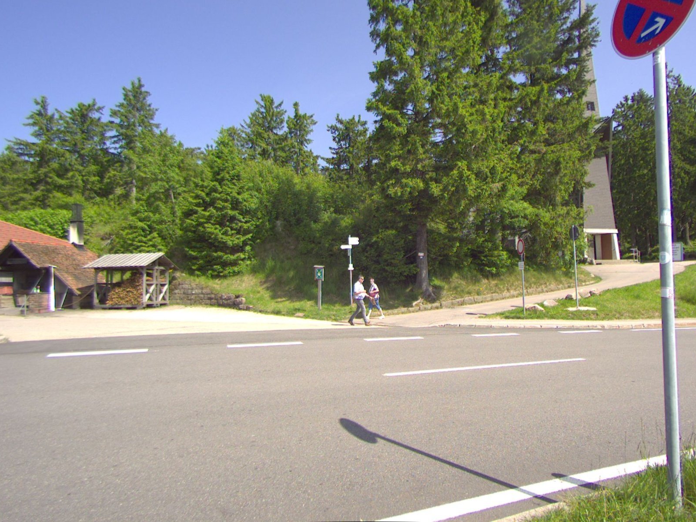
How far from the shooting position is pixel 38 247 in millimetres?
24730

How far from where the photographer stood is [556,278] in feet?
79.5

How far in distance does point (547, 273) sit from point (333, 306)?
13.4m

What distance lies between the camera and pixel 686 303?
18.3m

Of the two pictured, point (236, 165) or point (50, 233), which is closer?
point (236, 165)

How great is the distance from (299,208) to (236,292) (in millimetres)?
6802

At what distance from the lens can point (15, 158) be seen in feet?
188

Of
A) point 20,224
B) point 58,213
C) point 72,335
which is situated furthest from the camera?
point 58,213

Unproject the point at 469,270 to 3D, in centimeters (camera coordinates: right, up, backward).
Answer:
(648, -47, -2244)

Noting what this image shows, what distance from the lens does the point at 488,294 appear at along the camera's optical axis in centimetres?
2120

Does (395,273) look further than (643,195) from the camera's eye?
No

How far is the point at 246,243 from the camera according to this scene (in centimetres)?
2612

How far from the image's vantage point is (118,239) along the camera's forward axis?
28240 mm

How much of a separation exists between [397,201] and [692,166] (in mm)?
46875

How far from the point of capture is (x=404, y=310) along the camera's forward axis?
19079mm

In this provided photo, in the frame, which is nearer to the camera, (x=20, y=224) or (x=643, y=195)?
(x=20, y=224)

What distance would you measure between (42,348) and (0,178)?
2969 inches

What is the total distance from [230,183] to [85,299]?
1013cm

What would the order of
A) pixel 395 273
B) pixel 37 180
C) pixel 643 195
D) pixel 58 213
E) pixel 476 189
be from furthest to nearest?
pixel 37 180 > pixel 643 195 > pixel 58 213 > pixel 395 273 > pixel 476 189

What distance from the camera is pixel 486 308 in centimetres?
1731

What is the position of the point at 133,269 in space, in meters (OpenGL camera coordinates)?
(-11.88, -0.44, -24.39)

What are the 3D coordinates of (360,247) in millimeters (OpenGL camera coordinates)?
(766, 739, -24713)

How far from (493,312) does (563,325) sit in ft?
12.3
